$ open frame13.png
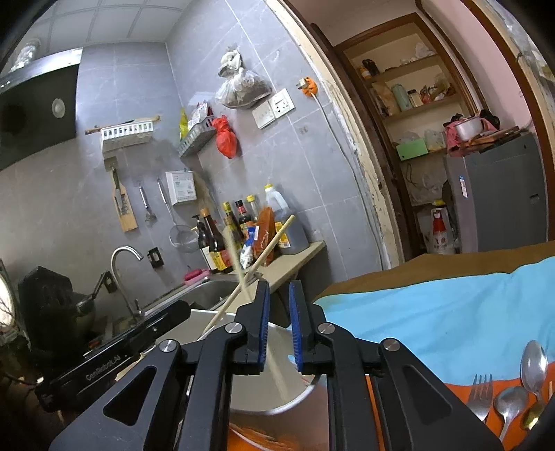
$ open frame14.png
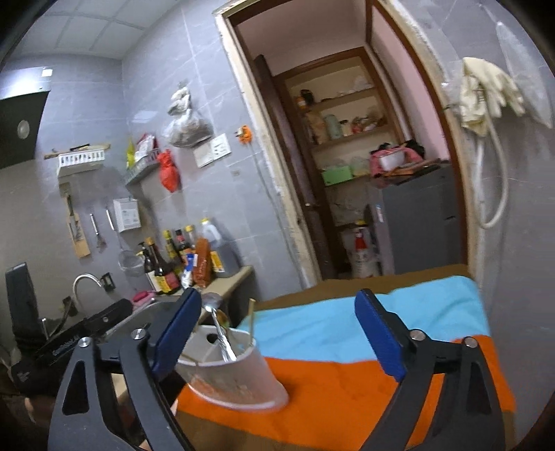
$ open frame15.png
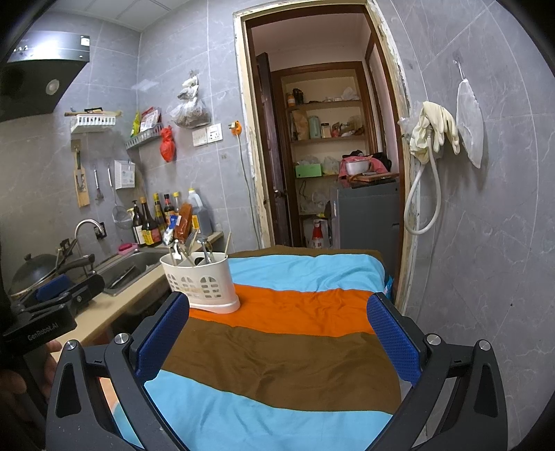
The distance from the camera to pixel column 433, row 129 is 54 centimeters.
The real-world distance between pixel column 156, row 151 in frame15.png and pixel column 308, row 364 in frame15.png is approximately 127 centimeters.
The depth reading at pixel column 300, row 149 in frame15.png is 212 centimeters.
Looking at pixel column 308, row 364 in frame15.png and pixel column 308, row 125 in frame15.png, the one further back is pixel column 308, row 125 in frame15.png.
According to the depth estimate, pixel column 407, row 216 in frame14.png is 94 centimeters from the camera.
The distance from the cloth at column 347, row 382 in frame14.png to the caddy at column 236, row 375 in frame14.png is 16 centimeters.
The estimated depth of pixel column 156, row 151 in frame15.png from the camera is 105 centimeters.
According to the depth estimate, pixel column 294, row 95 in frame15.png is 190 centimeters from the camera.
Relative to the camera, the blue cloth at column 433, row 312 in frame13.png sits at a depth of 19 centimeters.
